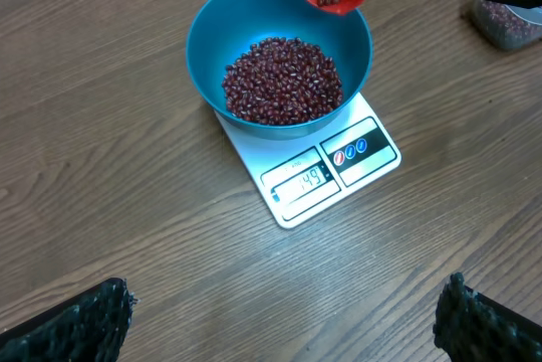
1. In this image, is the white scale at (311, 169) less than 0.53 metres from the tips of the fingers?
Yes.
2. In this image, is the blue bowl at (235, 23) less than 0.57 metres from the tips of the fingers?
Yes.
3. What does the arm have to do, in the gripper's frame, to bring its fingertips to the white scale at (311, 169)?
0.023 metres right, 0.068 metres down, 0.245 metres forward.
